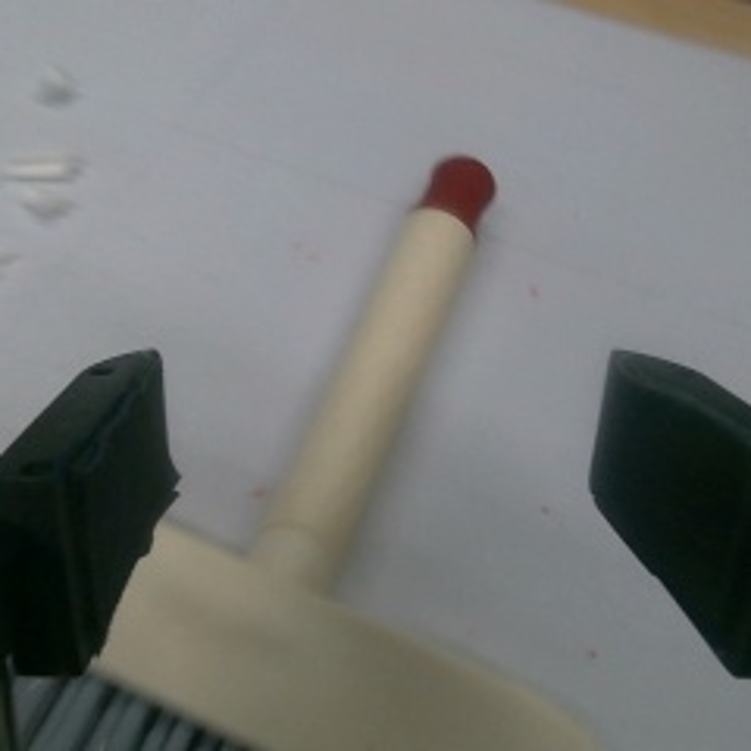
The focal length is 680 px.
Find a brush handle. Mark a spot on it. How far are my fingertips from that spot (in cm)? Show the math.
Where the fingertips would meet: at (380, 427), depth ~ 11.2 cm
Brush handle: at (301, 542), depth ~ 16.2 cm
Forward = object depth - fingertip depth = 16.2 - 11.2 = 5.0 cm
Right of the fingertips ~ -1.5 cm
Down from the fingertips ~ 3.1 cm
Distance = sqrt(forward**2 + right**2 + down**2) = sqrt(5.0**2 + (-1.5)**2 + 3.1**2) = 6.1 cm
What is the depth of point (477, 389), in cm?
19.5
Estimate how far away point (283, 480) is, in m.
0.17
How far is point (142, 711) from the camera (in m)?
0.14
